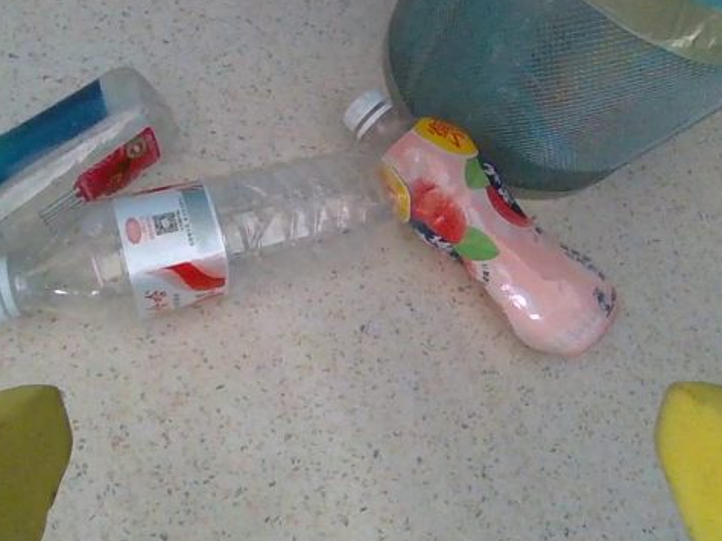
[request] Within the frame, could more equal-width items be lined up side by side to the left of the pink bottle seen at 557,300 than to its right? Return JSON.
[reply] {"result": "yes"}
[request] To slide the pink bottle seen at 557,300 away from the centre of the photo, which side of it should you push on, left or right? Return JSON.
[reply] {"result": "left"}
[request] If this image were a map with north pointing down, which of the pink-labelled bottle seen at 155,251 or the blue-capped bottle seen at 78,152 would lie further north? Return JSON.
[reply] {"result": "the pink-labelled bottle"}
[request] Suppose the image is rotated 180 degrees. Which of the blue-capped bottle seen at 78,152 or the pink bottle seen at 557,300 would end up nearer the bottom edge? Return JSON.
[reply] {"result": "the blue-capped bottle"}
